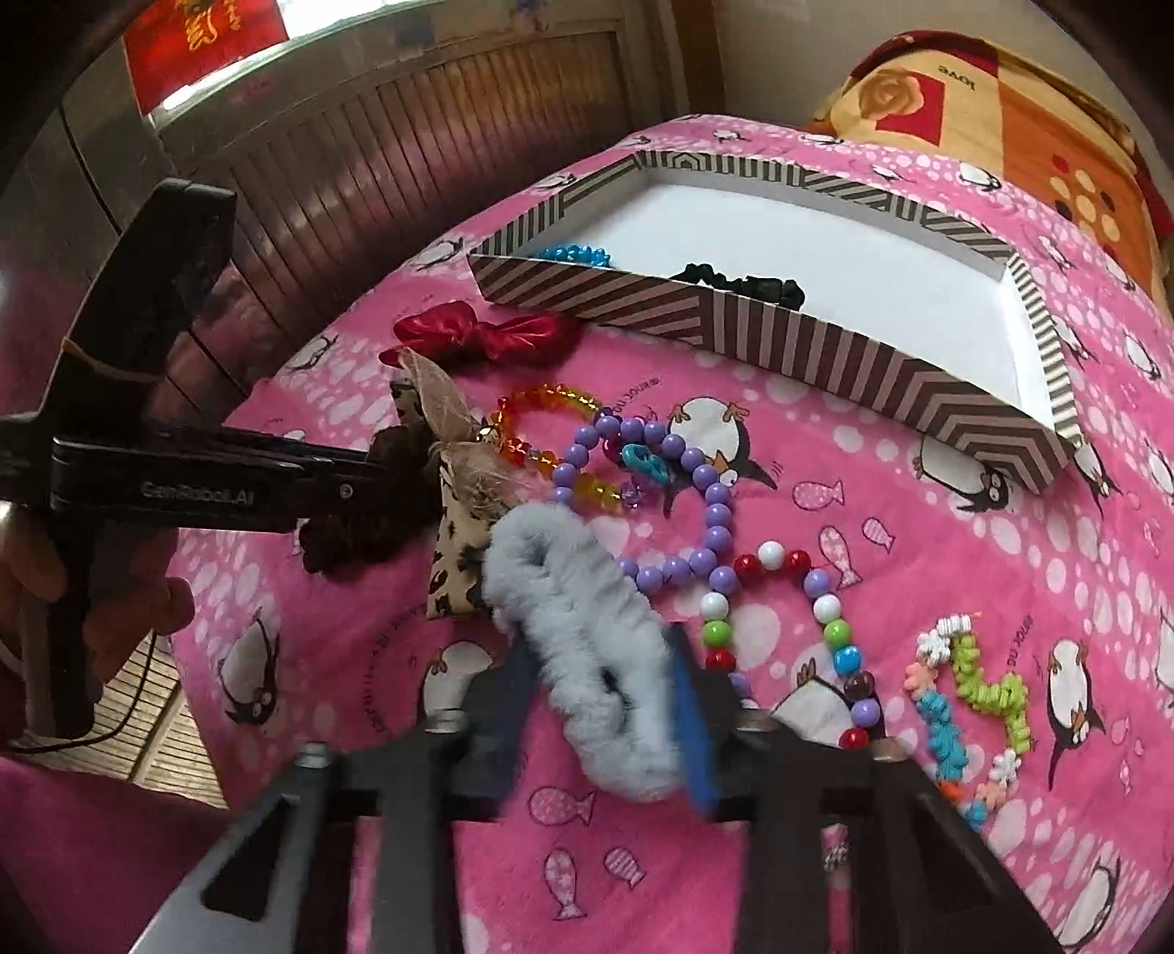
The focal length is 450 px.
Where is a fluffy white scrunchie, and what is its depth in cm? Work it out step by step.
Position in the image: (548, 577)
Edge pixels: (544, 678), (655, 614)
Size in the image = √((655 − 544)² + (678 − 614)²) = 128 px
Real size ≈ 3.1 cm
Distance from the camera = focal length × real size / size in the image = 450 × 3.1 / 128 = 10.9 cm
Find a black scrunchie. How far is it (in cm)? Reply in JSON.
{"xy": [764, 289], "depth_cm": 19.9}
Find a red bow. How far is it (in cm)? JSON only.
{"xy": [446, 332], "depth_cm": 21.9}
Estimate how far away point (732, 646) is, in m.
0.135
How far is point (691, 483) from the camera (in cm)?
16.6
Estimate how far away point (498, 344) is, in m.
0.199
